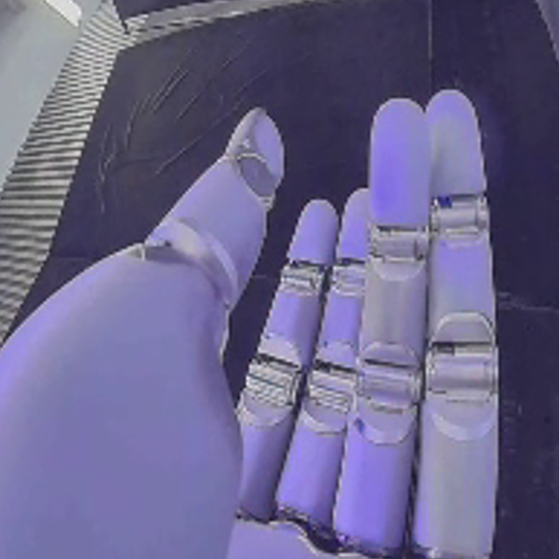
> How far is point (305, 143) from where the picture was taken (feet)?
3.5 ft
> In this picture, how far from the camera is point (296, 79) (feet)?
3.9 ft
> Tell me the distance from the camera to point (296, 24). Report lengths in feet.
4.2 ft
> What's the distance to point (10, 13) from the camera position (feet)?
6.0 ft
